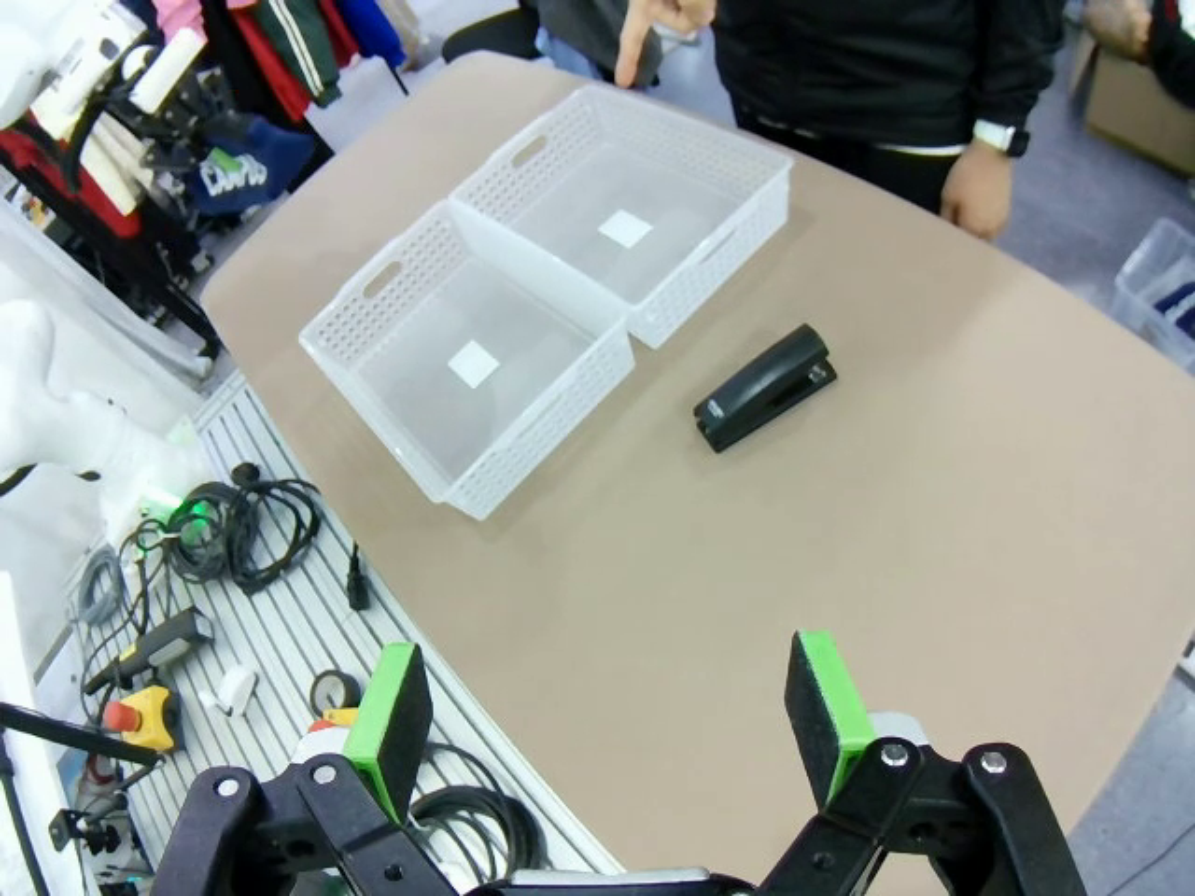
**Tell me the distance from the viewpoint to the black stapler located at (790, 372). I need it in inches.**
Approx. 19.4 inches.

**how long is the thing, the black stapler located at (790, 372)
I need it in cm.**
Approx. 11.4 centimetres.

